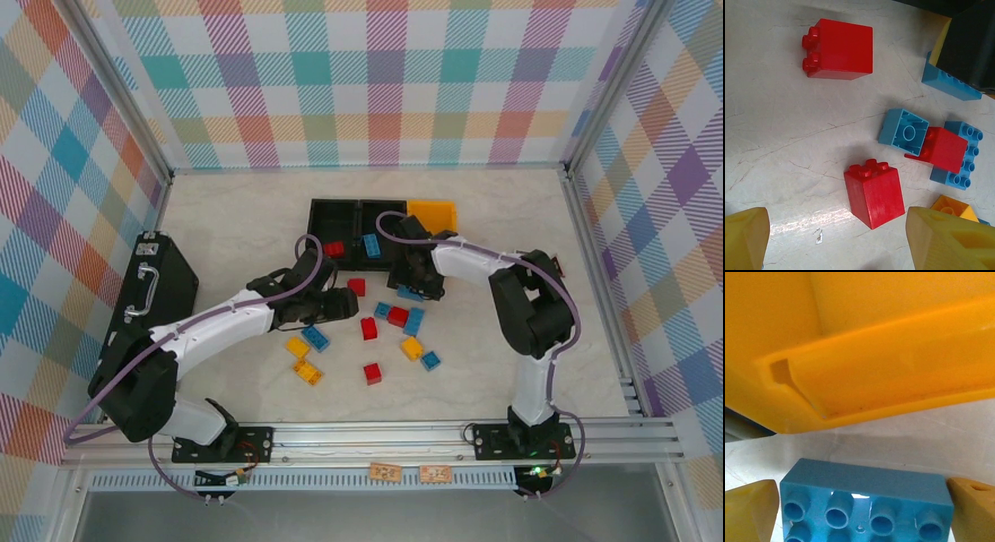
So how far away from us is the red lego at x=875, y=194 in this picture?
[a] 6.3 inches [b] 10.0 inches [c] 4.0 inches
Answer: a
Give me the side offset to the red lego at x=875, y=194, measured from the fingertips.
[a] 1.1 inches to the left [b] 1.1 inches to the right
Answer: b
